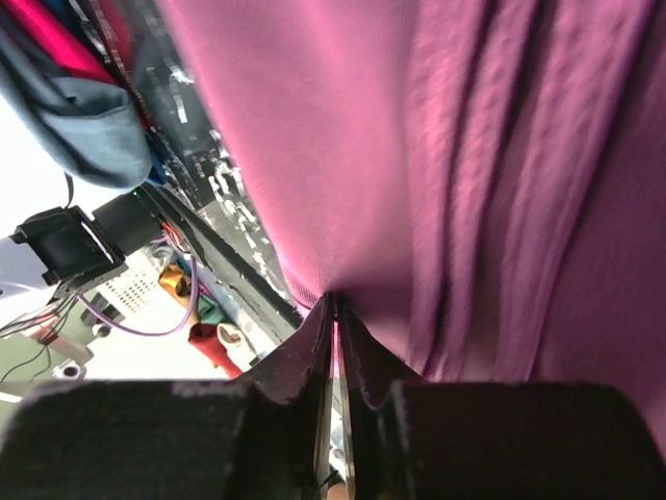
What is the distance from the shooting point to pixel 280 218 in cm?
13.6

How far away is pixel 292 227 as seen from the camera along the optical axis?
13.6 centimetres

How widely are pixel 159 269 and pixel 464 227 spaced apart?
0.881m

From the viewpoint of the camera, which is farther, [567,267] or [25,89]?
[25,89]

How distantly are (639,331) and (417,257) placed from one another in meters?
0.048

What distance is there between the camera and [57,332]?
2.691 feet

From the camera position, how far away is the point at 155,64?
0.570 ft

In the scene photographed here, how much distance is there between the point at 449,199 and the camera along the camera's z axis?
82 mm

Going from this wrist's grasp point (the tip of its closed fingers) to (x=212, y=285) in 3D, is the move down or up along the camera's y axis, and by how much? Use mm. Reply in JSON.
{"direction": "down", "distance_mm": 30}

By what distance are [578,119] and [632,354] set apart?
4.2cm

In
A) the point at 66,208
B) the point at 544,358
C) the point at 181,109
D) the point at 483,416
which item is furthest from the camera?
the point at 66,208

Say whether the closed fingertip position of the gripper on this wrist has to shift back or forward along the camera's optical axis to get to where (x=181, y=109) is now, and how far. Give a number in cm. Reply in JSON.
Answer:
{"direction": "forward", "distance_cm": 3.6}

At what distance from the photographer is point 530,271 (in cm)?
7.6

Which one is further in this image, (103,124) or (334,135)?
(103,124)

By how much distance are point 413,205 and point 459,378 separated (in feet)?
0.205

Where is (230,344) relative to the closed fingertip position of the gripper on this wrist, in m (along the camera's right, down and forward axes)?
(-0.200, 0.150, 0.619)

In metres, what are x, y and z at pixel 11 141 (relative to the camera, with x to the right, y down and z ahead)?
(-0.479, -0.167, 0.593)

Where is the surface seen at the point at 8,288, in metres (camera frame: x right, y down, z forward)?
(-0.293, 0.030, 0.360)

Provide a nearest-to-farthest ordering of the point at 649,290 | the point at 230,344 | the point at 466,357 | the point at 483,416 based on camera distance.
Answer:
the point at 483,416, the point at 649,290, the point at 466,357, the point at 230,344

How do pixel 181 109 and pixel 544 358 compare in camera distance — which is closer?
pixel 544 358

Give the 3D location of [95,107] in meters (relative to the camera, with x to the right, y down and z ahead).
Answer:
(-0.147, -0.089, 0.244)

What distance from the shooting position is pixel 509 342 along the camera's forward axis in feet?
0.307

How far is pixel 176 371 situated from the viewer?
3.346 feet

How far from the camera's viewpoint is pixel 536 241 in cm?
7.1

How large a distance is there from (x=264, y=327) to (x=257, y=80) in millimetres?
328

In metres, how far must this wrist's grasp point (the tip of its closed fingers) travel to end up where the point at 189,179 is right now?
0.171

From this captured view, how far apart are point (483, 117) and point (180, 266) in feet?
2.810
